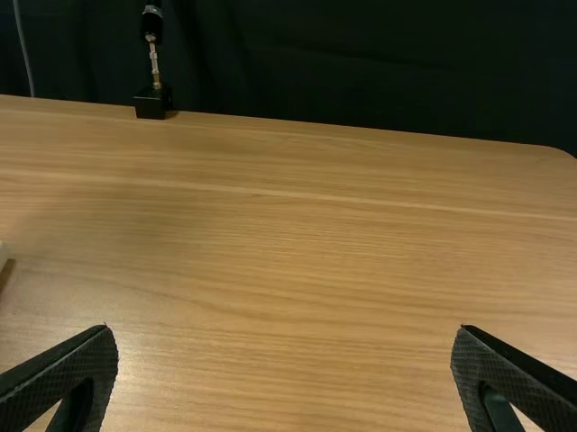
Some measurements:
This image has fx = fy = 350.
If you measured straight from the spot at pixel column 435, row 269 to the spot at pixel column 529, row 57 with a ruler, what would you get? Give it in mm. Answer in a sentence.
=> From the spot at pixel column 435, row 269 to the spot at pixel column 529, row 57 it is 499 millimetres.
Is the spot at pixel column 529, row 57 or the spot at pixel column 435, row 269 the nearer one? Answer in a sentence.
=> In the depth comparison of the spot at pixel column 529, row 57 and the spot at pixel column 435, row 269, the closer one is the spot at pixel column 435, row 269.
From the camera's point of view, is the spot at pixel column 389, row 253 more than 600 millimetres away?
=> No
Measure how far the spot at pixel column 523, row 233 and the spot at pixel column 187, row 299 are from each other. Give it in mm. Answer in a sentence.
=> The 3D distance between the spot at pixel column 523, row 233 and the spot at pixel column 187, row 299 comes to 366 millimetres.
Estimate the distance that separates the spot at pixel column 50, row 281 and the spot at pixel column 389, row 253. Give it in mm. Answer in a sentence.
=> The spot at pixel column 389, row 253 lies at a distance from the spot at pixel column 50, row 281 of about 304 millimetres.
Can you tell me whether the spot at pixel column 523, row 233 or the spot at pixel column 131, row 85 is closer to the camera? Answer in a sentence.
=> Between the spot at pixel column 523, row 233 and the spot at pixel column 131, row 85, the one that comes first in depth is the spot at pixel column 523, row 233.
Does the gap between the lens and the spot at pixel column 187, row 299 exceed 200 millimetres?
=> Yes
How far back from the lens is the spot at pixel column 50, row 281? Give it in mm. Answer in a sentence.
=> The spot at pixel column 50, row 281 has a depth from the camera of 285 millimetres.
